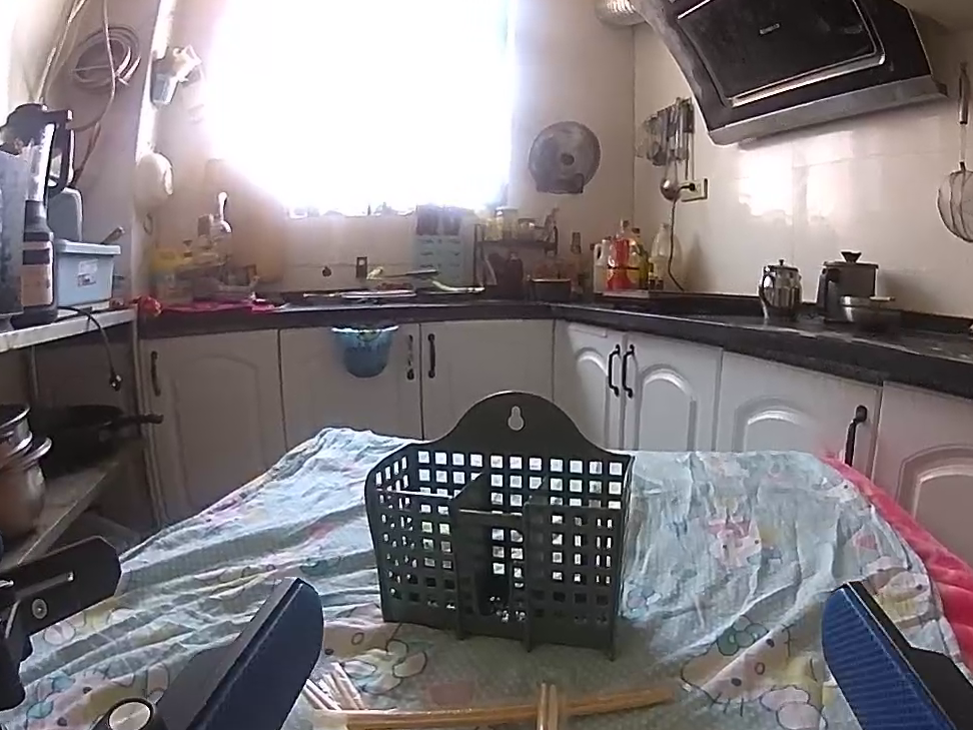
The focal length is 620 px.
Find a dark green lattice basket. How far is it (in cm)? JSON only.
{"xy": [505, 537], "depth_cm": 40.3}
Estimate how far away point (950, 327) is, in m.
1.187
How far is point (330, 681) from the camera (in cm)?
34.7
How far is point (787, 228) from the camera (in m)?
1.682
